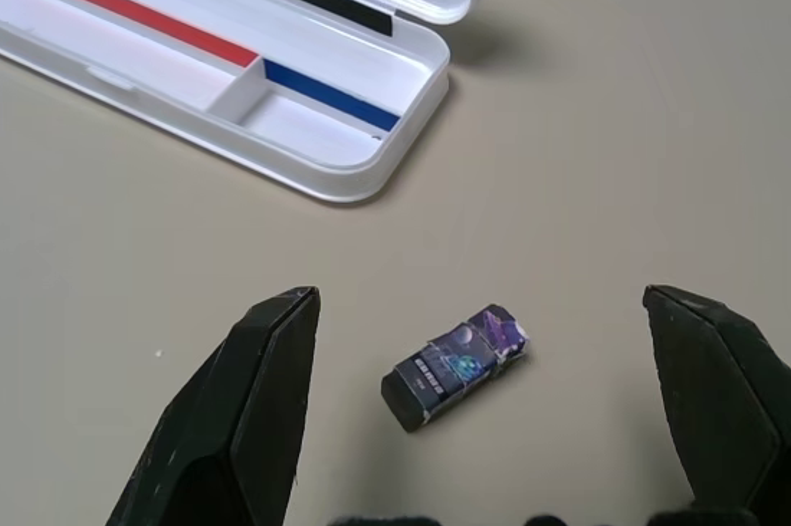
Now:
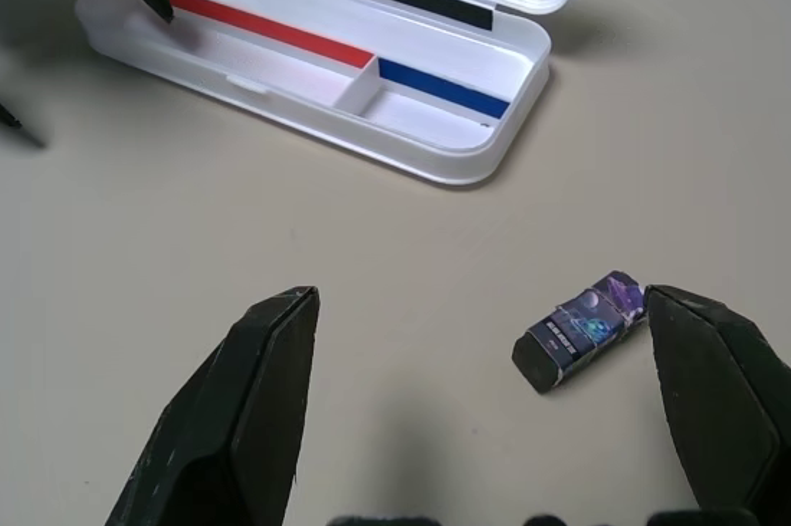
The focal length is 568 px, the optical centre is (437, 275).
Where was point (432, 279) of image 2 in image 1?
hidden
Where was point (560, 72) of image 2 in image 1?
[460, 84]
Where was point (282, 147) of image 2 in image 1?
[150, 151]
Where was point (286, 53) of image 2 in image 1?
[165, 44]
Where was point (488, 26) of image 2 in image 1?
[387, 31]
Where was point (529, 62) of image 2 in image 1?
[428, 73]
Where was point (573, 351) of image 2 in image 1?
[440, 391]
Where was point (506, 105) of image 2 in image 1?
[396, 119]
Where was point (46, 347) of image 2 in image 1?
out of view
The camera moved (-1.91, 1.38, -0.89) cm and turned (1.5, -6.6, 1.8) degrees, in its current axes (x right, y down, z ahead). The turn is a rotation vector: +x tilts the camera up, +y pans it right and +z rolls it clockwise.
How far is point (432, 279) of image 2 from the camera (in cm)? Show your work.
Match in image 1: hidden, so can't triangulate
Depth by eye ~ 18.6 cm
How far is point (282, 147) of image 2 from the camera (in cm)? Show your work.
Match in image 1: (150, 151)
Lens distortion: small
Corrected for the turn = (150, 151) rotated by (-1.5, 6.6, -1.8) degrees = (226, 180)
Shift in x = 226 - 282 = -56 px
Pixels from centre = 226 - 437 = -211 px
Depth = (focal length * move right - pixels from centre * move ahead) / shift = (568 * (-1.91) - (-211) * (-0.89)) / (-56) = (-1084.88 - 187.79) / (-56) = -1272.67 / (-56) = 22.7 cm
